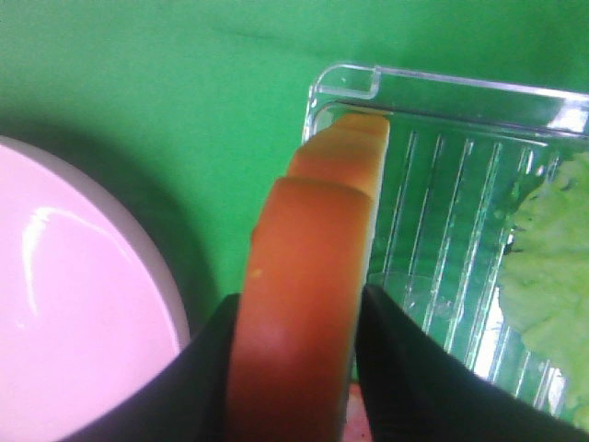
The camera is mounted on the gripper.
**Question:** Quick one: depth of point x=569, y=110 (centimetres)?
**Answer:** around 17.9 centimetres

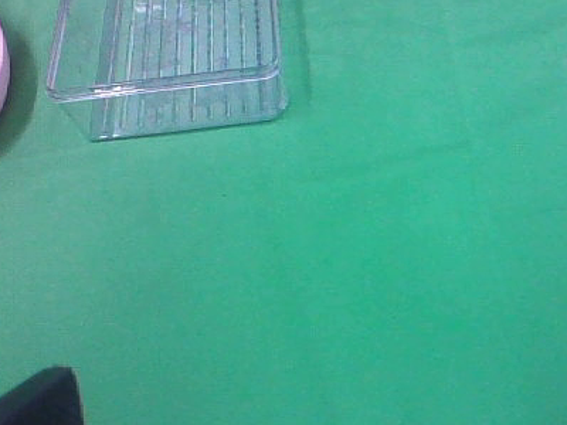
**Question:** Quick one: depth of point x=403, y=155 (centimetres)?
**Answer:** around 40.2 centimetres

